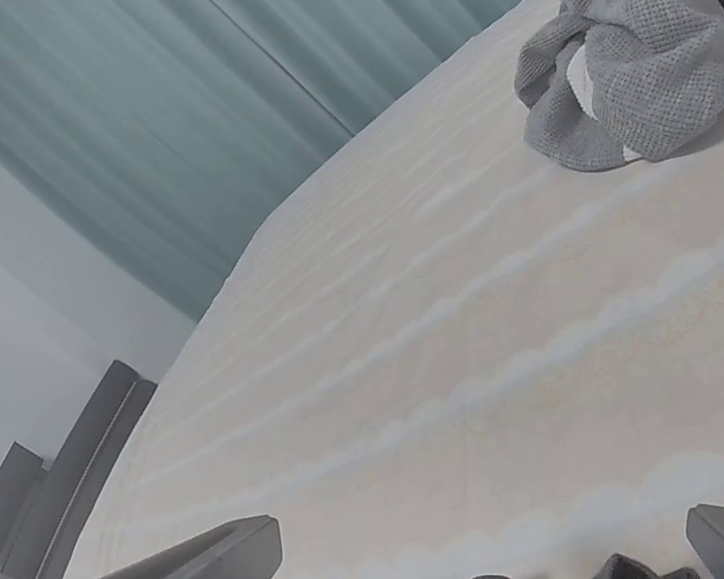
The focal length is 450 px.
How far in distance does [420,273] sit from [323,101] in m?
1.42

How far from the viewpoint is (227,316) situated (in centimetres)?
90.4

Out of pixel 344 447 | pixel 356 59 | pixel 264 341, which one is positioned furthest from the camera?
pixel 356 59

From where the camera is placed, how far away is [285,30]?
143.3 centimetres

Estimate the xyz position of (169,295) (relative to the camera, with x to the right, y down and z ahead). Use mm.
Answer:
(-1089, 31, 2526)

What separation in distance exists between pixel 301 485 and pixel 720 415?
0.24m

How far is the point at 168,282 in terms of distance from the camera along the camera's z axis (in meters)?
2.44

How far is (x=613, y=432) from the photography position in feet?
0.44

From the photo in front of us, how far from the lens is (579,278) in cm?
19.5

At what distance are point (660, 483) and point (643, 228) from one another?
0.12 m

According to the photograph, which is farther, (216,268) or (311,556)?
(216,268)

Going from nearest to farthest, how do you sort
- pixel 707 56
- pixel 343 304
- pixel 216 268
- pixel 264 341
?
pixel 707 56 → pixel 343 304 → pixel 264 341 → pixel 216 268

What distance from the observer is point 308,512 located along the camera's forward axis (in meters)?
0.25

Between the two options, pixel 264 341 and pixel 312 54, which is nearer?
pixel 264 341

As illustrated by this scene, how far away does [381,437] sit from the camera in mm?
243

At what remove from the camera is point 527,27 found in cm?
65.1

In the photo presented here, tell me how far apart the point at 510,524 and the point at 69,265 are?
2747mm

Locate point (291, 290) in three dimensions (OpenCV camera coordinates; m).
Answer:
(-0.095, 0.001, 0.610)

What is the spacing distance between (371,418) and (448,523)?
0.331 ft

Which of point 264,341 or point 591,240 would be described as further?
point 264,341

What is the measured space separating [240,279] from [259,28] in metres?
0.93

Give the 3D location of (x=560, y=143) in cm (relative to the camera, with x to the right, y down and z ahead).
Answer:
(12.3, -9.5, 25.9)

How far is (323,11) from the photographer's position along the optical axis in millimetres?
1360
